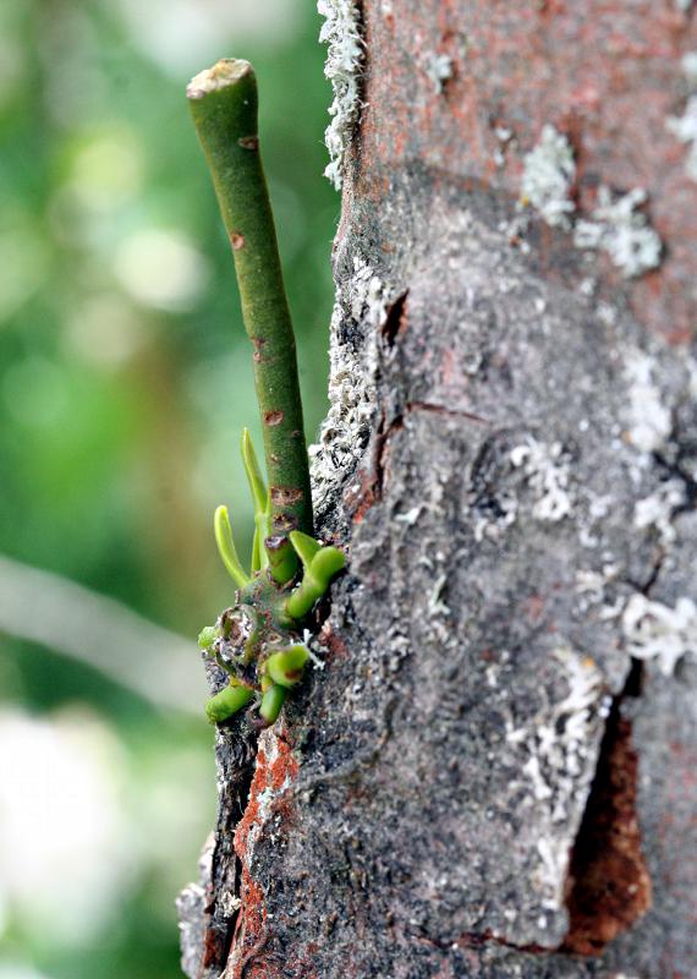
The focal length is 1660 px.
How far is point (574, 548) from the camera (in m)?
0.188
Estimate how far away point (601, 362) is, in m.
0.184
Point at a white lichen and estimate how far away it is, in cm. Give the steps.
Pixel: (563, 761)
Endpoints: (543, 903), (575, 651)
Span in the image = √((575 − 543)² + (903 − 651)²) = 254 px
Physical span ≈ 2.9 cm
Distance = focal length × physical span ÷ span in the image = 1660 × 2.9 ÷ 254 = 19.0 cm
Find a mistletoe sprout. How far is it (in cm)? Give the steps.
Pixel: (285, 499)
Endpoints: (231, 59), (275, 720)
Span in the image = √((275 − 231)² + (720 − 59)²) = 662 px
Physical span ≈ 8.6 cm
Distance = focal length × physical span ÷ span in the image = 1660 × 8.6 ÷ 662 = 21.6 cm
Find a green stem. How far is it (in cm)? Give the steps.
Pixel: (257, 279)
Endpoints: (220, 63), (301, 529)
Span in the image = √((301 − 220)² + (529 − 63)²) = 473 px
Physical span ≈ 6.0 cm
Distance = focal length × physical span ÷ span in the image = 1660 × 6.0 ÷ 473 = 21.1 cm
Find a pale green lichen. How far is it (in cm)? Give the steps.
Pixel: (550, 178)
Endpoints: (548, 124), (553, 227)
Span in the image = √((553 − 548)² + (227 − 124)²) = 103 px
Physical span ≈ 1.1 cm
Distance = focal length × physical span ÷ span in the image = 1660 × 1.1 ÷ 103 = 17.7 cm
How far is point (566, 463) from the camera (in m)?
0.187
